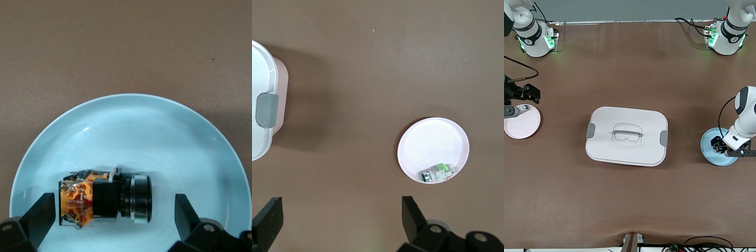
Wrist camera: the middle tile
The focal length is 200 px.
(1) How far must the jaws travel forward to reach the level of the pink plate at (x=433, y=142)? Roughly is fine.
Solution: 15 inches.
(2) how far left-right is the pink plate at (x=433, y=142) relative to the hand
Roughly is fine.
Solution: Right by 9 inches.
